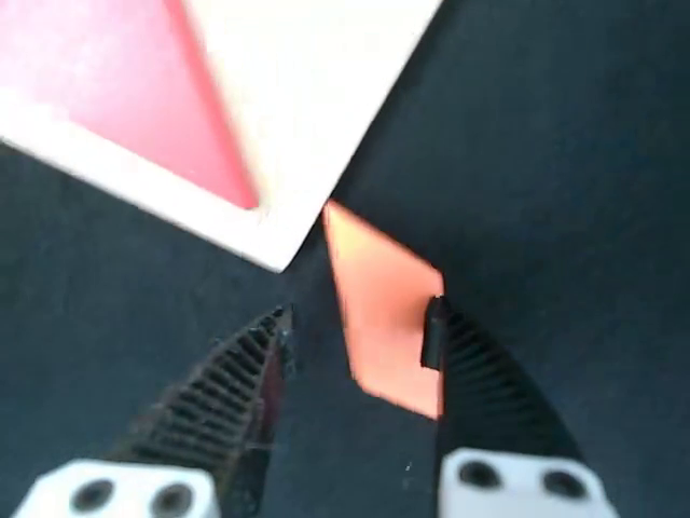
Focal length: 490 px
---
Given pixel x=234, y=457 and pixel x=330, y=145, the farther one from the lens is pixel x=330, y=145.
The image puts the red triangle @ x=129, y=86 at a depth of 0.10 m.
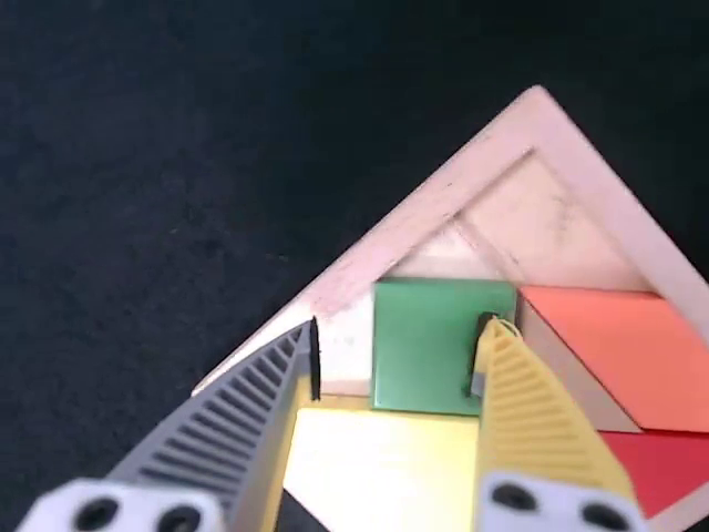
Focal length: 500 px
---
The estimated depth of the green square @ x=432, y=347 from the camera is 0.13 m.
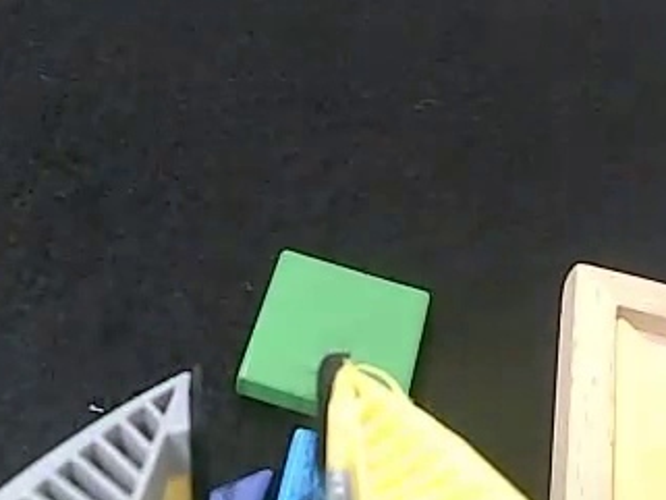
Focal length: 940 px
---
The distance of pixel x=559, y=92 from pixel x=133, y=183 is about 0.12 m.
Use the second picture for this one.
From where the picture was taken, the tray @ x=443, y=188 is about 0.12 m away.
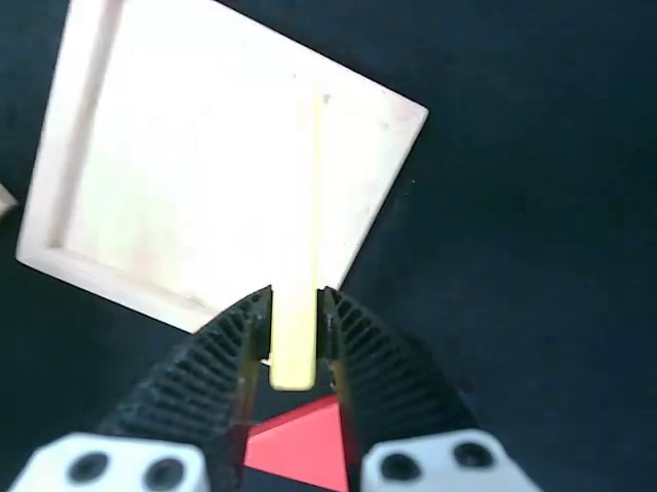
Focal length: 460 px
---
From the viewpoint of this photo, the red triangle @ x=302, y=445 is 0.22 m away.
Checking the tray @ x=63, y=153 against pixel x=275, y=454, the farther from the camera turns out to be pixel x=275, y=454.
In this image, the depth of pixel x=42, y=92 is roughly 0.17 m.
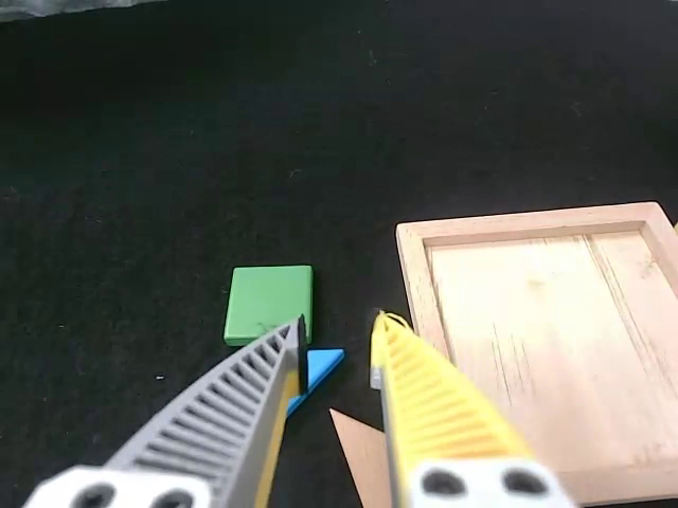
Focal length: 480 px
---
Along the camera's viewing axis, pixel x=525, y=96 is 0.28 m out.
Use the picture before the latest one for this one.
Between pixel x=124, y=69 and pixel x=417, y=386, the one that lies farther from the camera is pixel x=124, y=69.
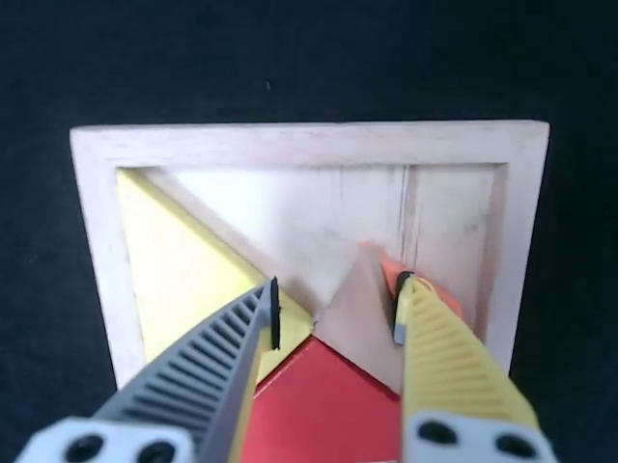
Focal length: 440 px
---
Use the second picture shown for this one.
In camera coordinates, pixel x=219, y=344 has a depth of 0.14 m.
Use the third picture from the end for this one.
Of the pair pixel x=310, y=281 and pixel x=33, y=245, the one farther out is pixel x=33, y=245.
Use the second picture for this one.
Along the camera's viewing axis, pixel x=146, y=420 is 0.15 m out.
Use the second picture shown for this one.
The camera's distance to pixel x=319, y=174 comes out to 0.13 m.
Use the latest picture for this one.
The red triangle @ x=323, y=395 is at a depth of 0.14 m.
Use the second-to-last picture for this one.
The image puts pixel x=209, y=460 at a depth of 0.08 m.
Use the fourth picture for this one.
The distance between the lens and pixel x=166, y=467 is 0.07 m.
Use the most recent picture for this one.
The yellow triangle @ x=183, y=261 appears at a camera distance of 0.13 m.
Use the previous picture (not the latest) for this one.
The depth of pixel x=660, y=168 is 0.24 m.
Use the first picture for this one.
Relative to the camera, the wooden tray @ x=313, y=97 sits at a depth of 0.10 m.
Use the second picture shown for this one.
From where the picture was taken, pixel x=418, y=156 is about 0.12 m away.
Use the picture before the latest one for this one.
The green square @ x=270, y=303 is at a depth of 0.20 m.
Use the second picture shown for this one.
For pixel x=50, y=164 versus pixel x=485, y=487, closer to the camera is pixel x=485, y=487.
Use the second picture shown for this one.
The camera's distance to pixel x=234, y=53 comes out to 0.12 m.
